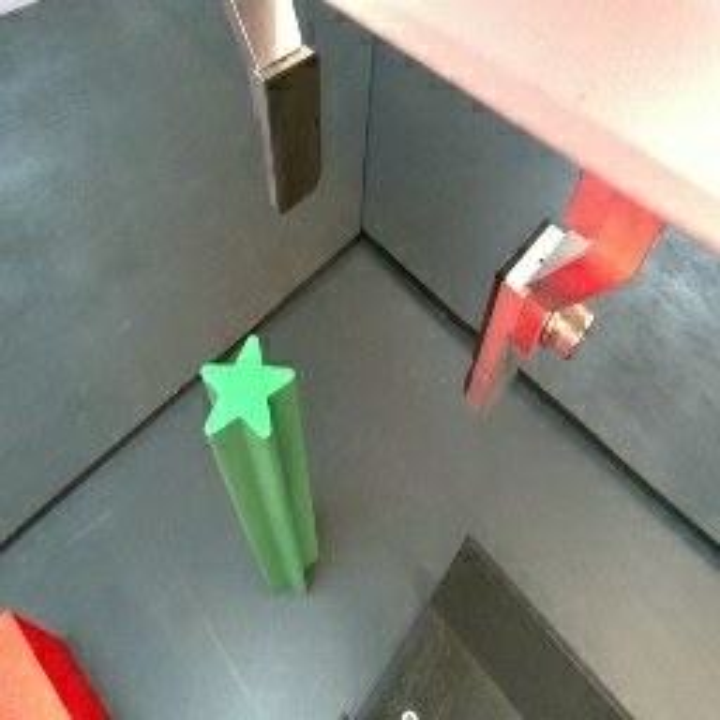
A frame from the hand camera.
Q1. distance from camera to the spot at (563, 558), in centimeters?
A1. ~27.9 centimeters

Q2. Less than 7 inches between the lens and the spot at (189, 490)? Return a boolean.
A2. false

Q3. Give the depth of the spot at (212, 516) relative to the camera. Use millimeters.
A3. ~293 millimeters

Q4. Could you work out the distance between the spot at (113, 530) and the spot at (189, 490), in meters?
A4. ~0.051 meters

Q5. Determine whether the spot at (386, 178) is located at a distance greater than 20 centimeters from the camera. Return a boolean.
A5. true

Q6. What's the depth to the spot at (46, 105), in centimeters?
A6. ~28.1 centimeters

